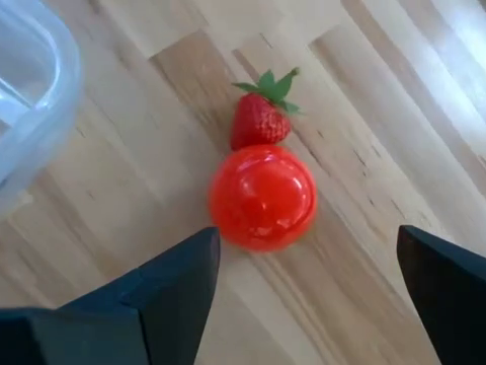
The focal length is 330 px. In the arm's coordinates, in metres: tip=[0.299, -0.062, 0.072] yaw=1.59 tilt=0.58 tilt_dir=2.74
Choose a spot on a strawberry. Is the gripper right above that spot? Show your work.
Strawberry: pixel (262, 112)
Where the gripper would land: (278, 239)
Offset right in the picture ≈ -0.007 m
Offset up in the picture ≈ 0.064 m
Picture right, in the arm's axes = (cos(yaw), sin(yaw)) = (cos(1.59), sin(1.59)) = (-0.019, 1.000)
Picture up, in the arm's axes = (-sin(yaw), cos(yaw)) = (-1.000, -0.019)
Move = offset right · picture right + offset up · picture up = -0.007 · (-0.019, 1.000) + 0.064 · (-1.000, -0.019) = (-0.064, -0.008) m
Target = tip + move = (0.299, -0.062) + (-0.064, -0.008) = (0.235, -0.070) m
Distance to move = √((-0.064)² + (-0.008)²) = 0.064 m
Lined up (within 0.02 m)? 0.064 ≥ 0.02, so no
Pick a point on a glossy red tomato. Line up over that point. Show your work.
Glossy red tomato: pixel (262, 188)
Where the gripper would land: (278, 239)
Offset right in the picture ≈ -0.009 m
Offset up in the picture ≈ 0.023 m
Picture right, in the arm's axes = (cos(yaw), sin(yaw)) = (cos(1.59), sin(1.59)) = (-0.019, 1.000)
Picture up, in the arm's axes = (-sin(yaw), cos(yaw)) = (-1.000, -0.019)
Move = offset right · picture right + offset up · picture up = -0.009 · (-0.019, 1.000) + 0.023 · (-1.000, -0.019) = (-0.023, -0.009) m
Target = tip + move = (0.299, -0.062) + (-0.023, -0.009) = (0.276, -0.071) m
Distance to move = √((-0.023)² + (-0.009)²) = 0.025 m
Already lined up (within 0.02 m)? 0.025 ≥ 0.02, so no
